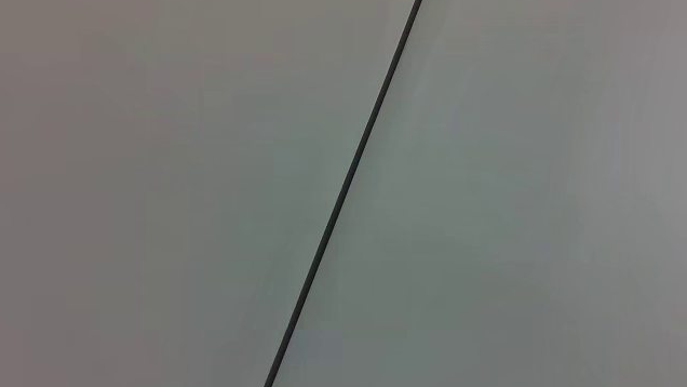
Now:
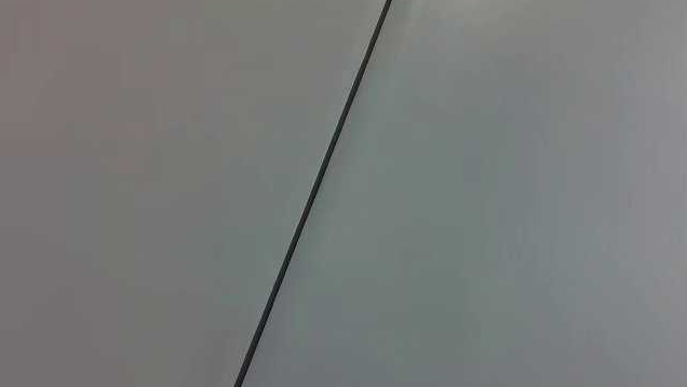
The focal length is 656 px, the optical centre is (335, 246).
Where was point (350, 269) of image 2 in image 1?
[435, 145]
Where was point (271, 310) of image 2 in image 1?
[348, 191]
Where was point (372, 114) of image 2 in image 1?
out of view
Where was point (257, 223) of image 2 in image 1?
[332, 93]
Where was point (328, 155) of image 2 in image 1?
[410, 18]
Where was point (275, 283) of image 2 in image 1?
[352, 161]
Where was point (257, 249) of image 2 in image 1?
[332, 122]
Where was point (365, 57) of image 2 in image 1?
out of view
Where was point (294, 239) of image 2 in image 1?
[372, 113]
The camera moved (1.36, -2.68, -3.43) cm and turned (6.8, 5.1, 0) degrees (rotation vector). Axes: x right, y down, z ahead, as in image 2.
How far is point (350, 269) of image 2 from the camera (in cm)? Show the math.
Same point in image 1: (435, 145)
Lens distortion: small
Without the rotation = (435, 145) rotated by (-6.8, -5.1, 0) degrees = (375, 224)
Shift in y = 224 - 269 = -45 px
Pixels from centre = 224 - 246 = -22 px
Depth = (focal length × move down - pixels from centre × move ahead) / shift = (656 × (-2.68) - (-22) × (-3.43)) / (-45) = (-1758.08 - 75.46) / (-45) = -1833.54 / (-45) = 40.7 cm
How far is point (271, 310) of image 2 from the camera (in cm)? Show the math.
Same point in image 1: (348, 191)
Lens distortion: small
Without the rotation = (348, 191) rotated by (-6.8, -5.1, 0) degrees = (290, 269)
Shift in y = 269 - 310 = -41 px
Pixels from centre = 269 - 246 = 23 px
Depth = (focal length × move down - pixels from centre × move ahead) / shift = (656 × (-2.68) - 23 × (-3.43)) / (-41) = (-1758.08 - (-78.89)) / (-41) = -1679.19 / (-41) = 41.0 cm
